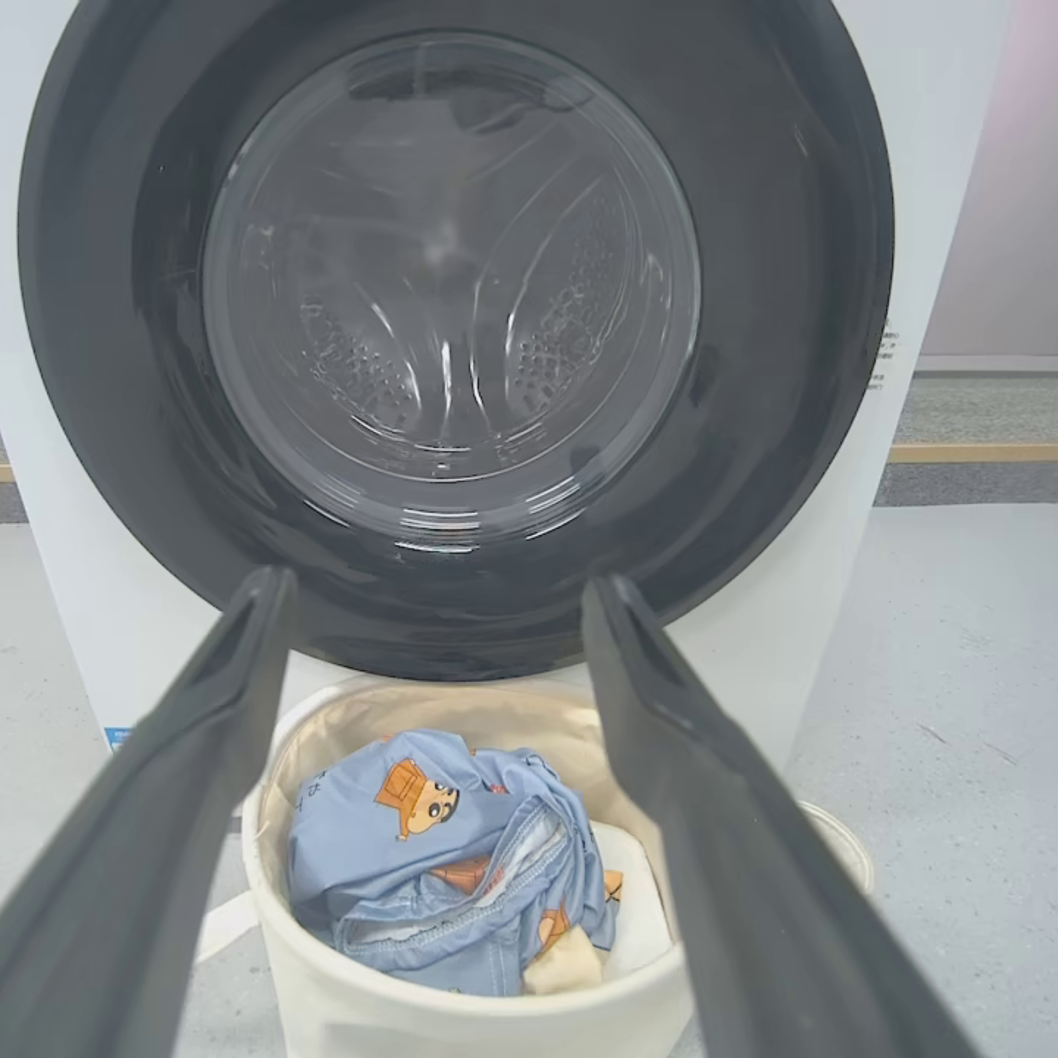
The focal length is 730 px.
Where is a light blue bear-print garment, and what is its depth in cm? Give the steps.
Position in the image: (443, 842)
Edge pixels: (292, 827), (606, 896)
Apparent size = √((606 − 292)² + (896 − 827)²) = 321 px
True size ≈ 20.3 cm
Depth = focal length × true size / apparent size = 730 × 20.3 / 321 = 46.2 cm
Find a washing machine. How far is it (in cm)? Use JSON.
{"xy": [448, 276], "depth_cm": 45.5}
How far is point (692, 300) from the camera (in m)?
0.43
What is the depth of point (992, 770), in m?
0.74
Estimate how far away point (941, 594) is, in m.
1.02
